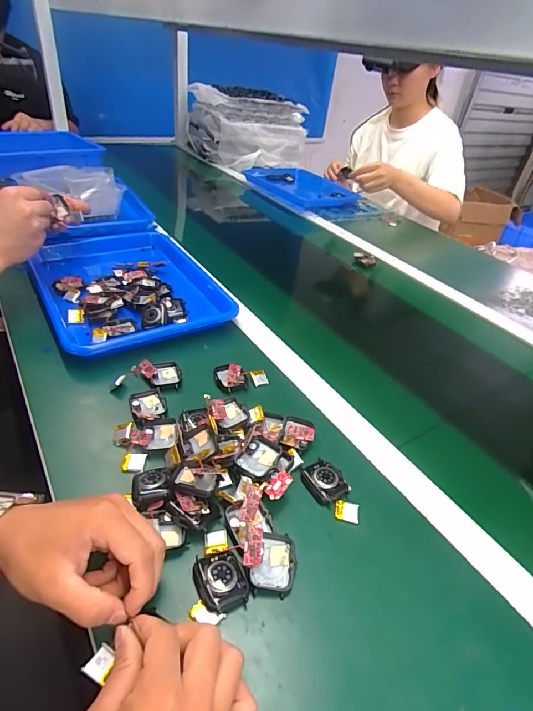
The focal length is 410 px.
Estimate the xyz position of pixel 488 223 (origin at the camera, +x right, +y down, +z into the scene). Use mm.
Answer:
(1280, -760, 2333)

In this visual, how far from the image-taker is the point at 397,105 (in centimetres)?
120.0

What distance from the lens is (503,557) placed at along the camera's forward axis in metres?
0.37

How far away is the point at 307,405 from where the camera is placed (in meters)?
0.50

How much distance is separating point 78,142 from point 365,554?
47.92 inches

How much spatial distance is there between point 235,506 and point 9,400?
1.754ft

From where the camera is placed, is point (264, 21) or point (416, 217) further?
point (416, 217)

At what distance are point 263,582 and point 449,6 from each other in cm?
47.5

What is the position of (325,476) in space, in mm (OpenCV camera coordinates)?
(59, 121, 406)

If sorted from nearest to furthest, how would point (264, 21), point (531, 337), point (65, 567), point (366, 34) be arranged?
point (65, 567) < point (366, 34) < point (264, 21) < point (531, 337)

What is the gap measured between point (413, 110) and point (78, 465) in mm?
1306

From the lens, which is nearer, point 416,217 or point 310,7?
point 310,7

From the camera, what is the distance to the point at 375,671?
29.2 centimetres

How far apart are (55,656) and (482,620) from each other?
443 millimetres

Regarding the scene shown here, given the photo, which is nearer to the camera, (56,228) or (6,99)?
(56,228)

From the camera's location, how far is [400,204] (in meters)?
1.25

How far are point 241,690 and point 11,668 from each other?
1.087ft

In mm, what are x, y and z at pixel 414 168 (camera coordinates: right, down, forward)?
(450, -568, 1236)

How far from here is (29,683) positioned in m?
0.43

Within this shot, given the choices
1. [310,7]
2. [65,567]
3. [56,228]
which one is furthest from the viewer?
[56,228]

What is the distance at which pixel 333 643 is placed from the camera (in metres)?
0.30

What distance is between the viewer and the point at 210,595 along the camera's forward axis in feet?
1.01

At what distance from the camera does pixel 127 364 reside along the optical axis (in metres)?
0.52
